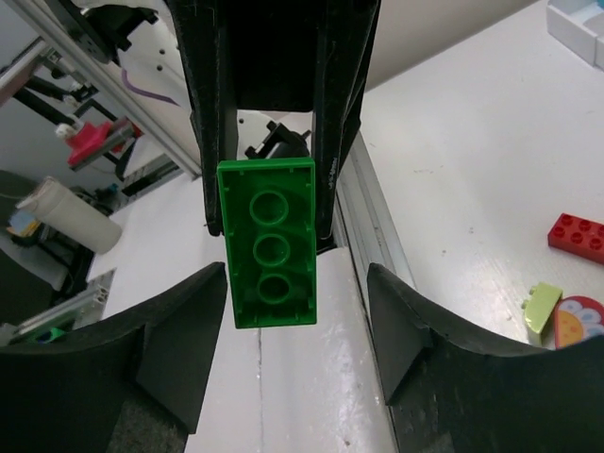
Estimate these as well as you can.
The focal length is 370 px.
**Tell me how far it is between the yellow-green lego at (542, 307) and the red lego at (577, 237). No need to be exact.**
3 in

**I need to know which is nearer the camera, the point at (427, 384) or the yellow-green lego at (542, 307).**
the point at (427, 384)

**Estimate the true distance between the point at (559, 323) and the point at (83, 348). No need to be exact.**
14 in

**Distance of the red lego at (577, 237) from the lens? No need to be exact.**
14 in

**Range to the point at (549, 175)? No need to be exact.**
17 in

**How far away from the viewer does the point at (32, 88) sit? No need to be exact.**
46 in

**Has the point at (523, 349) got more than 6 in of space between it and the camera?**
no

